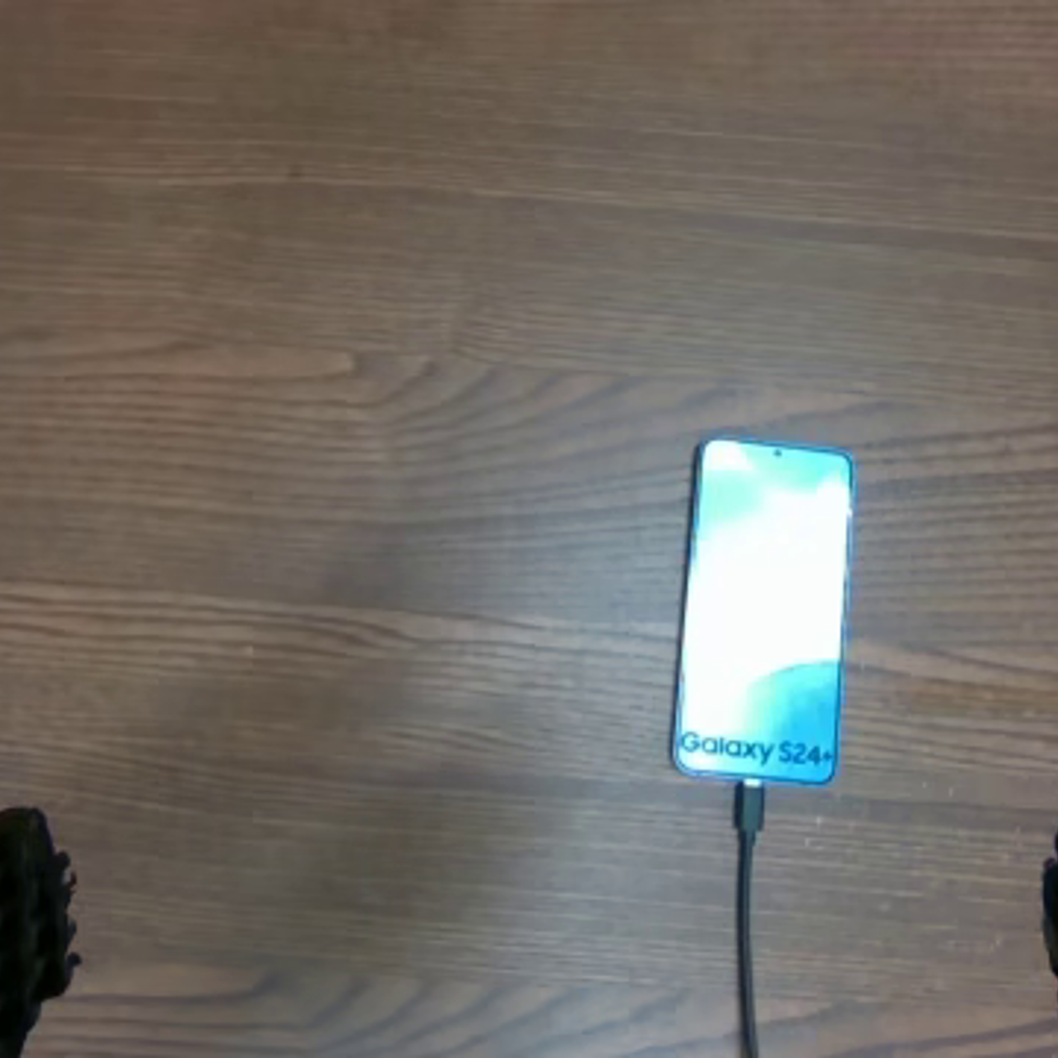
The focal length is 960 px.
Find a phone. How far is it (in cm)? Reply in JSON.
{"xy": [774, 489], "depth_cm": 45.4}
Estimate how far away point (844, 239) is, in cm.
48.5
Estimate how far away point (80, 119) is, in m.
0.47
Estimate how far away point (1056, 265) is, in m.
0.49
